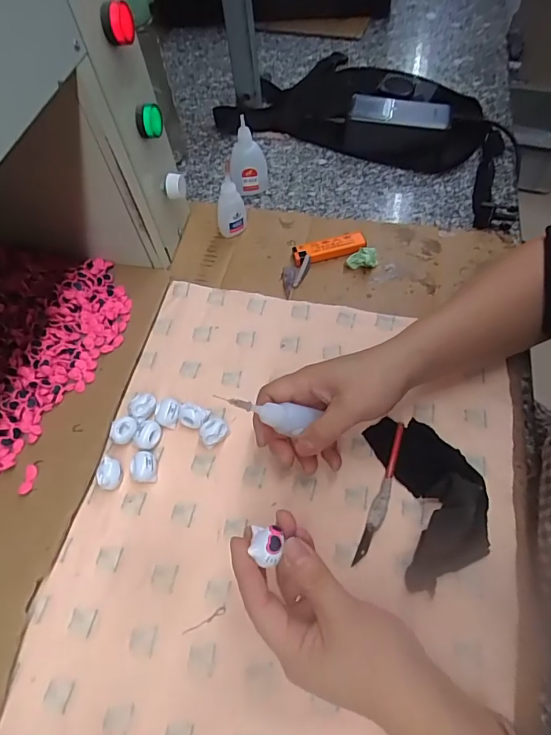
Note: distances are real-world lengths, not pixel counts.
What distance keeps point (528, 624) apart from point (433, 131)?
0.516 metres

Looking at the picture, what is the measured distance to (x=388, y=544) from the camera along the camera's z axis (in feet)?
1.135

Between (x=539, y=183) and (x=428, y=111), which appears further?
(x=539, y=183)

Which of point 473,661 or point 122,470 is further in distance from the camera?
point 122,470

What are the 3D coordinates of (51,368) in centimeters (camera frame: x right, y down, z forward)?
(-20.6, 0.1, 42.0)

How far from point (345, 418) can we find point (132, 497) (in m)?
0.191

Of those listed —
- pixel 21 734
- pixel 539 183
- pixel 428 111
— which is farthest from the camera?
pixel 539 183

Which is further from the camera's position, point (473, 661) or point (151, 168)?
point (151, 168)

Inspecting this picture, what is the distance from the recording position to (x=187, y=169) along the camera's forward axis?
595 millimetres

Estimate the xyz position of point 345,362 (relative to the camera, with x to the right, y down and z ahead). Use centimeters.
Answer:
(5.3, -0.4, 34.5)

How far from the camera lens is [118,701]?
304 millimetres

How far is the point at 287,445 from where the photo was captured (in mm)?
361

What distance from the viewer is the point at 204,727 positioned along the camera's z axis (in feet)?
0.973

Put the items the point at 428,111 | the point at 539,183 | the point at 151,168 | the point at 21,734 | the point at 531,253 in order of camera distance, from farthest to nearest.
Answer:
the point at 539,183
the point at 428,111
the point at 151,168
the point at 531,253
the point at 21,734

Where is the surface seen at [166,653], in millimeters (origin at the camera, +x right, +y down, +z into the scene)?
(-76, 199, 318)

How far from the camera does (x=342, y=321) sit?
455 millimetres

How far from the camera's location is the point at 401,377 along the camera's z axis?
13.13 inches

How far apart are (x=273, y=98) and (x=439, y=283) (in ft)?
1.224

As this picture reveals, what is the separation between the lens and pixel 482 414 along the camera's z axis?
1.297 ft

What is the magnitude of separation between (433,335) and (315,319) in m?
0.136

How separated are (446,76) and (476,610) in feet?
2.278

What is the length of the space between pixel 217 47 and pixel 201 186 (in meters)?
0.302

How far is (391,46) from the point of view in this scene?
0.693 metres
